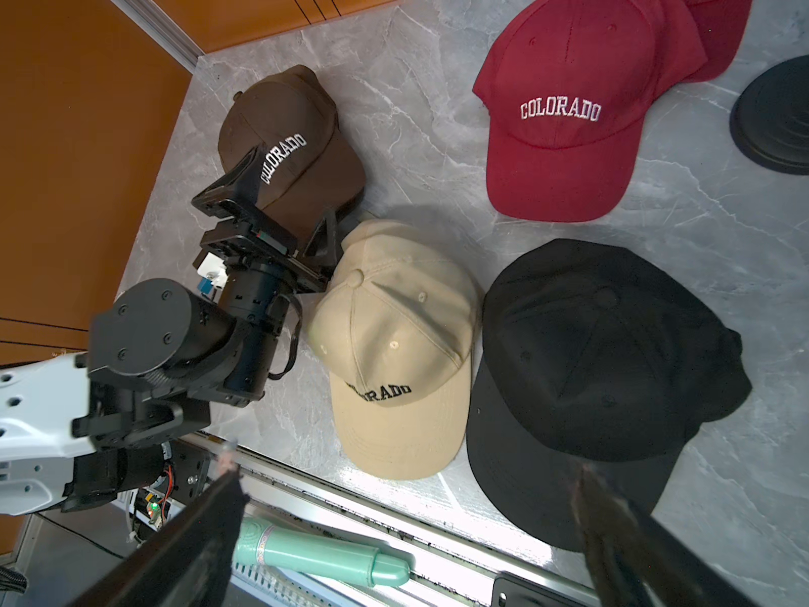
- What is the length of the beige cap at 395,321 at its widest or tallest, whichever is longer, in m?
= 0.272
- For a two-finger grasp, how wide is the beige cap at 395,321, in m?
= 0.164
